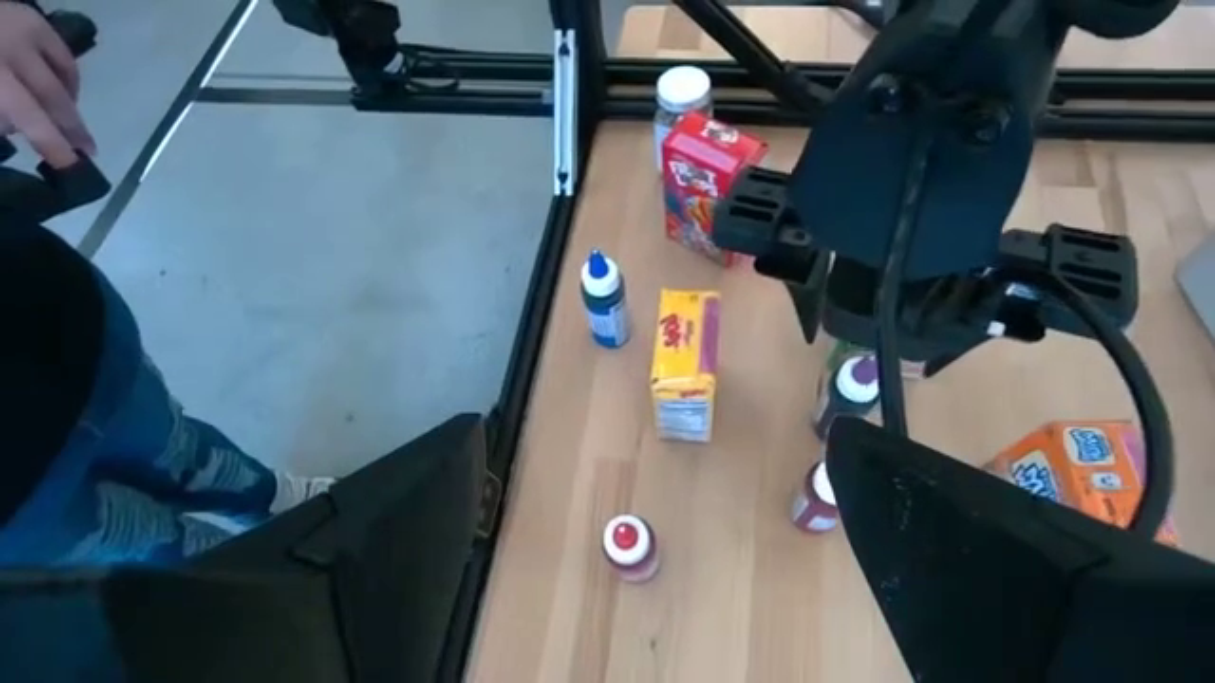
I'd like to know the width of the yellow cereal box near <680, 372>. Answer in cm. 3.9 centimetres
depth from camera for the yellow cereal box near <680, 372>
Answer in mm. 386 millimetres
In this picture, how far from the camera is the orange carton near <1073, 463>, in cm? 33.4 centimetres
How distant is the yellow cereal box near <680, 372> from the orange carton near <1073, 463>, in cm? 22.0 centimetres
